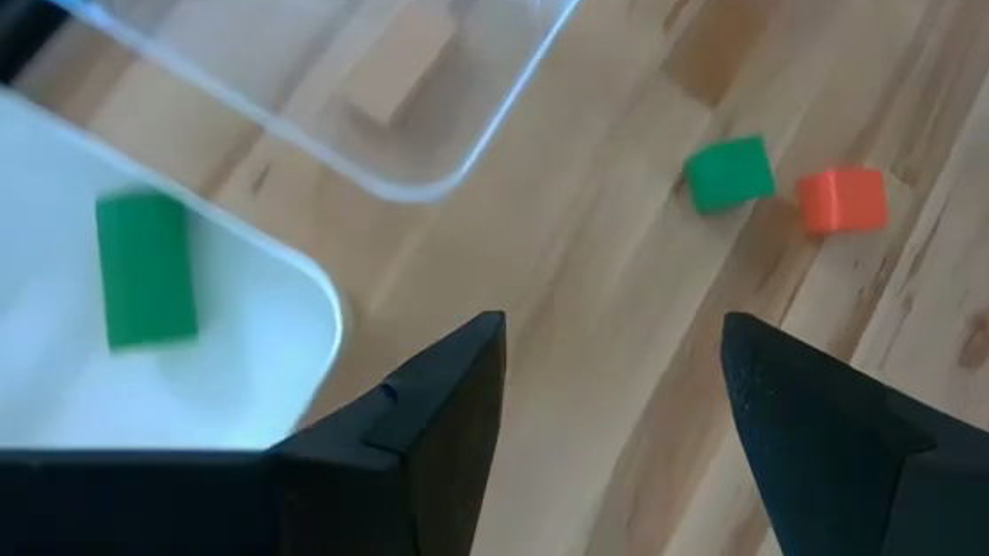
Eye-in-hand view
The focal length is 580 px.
[request] Exercise: find the lateral displacement from the fingertips to the rectangular tan block located at (387, 75).
[reply] 0.095 m left
[request] Is the tool tip left of the red block located at (842, 198)? Reply YES or NO.
[reply] YES
[request] How far is it from the fingertips to the green block located at (144, 221)?
[reply] 0.215 m
